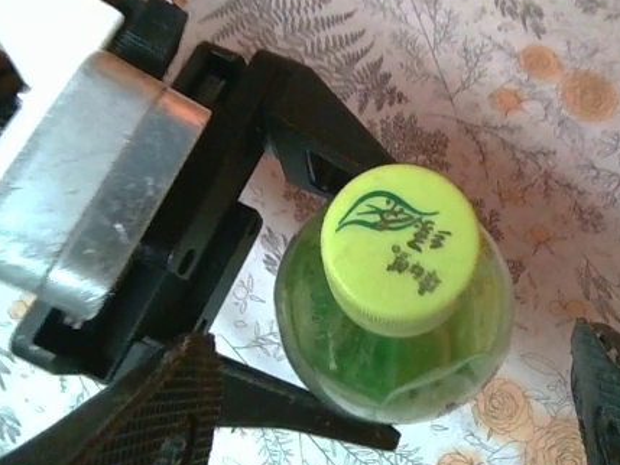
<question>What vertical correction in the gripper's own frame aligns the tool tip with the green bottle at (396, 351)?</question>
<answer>Down 0.9 in.</answer>
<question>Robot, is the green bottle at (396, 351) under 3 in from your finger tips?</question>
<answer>Yes.</answer>
